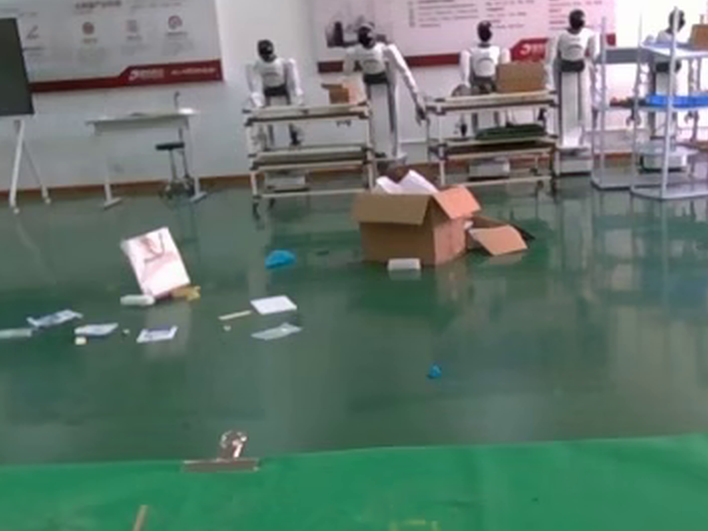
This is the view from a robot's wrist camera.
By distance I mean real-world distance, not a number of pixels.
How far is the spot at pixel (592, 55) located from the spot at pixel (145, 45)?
3.7 meters

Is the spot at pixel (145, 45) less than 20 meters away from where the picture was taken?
yes

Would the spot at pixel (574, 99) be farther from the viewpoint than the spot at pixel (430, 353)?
yes

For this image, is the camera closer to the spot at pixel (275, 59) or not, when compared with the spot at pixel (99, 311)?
no

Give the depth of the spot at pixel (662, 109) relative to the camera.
6.1 meters

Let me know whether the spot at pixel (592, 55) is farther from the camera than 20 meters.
no

